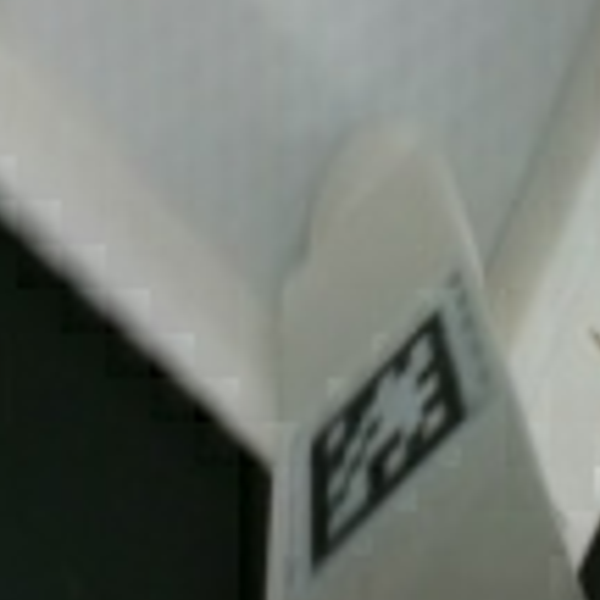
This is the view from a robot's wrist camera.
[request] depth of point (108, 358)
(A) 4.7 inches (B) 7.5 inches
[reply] (B)
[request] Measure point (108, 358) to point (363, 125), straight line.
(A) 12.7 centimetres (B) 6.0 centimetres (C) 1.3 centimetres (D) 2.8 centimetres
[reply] (B)
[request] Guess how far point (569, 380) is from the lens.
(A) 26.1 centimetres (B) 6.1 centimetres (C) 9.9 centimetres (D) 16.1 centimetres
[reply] (D)
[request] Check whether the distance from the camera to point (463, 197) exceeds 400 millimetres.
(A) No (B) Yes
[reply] (A)
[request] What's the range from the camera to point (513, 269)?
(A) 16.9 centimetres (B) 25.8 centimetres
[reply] (A)
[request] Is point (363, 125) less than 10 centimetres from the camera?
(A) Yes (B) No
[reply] (B)
